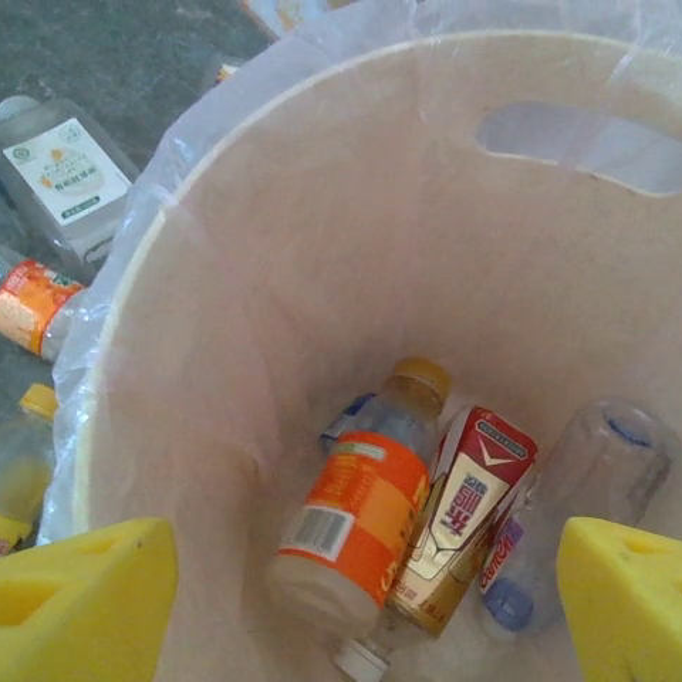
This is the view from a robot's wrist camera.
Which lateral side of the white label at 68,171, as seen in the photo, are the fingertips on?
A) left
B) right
B
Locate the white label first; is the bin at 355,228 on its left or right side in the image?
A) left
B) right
B
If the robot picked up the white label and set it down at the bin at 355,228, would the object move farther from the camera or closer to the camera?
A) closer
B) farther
A
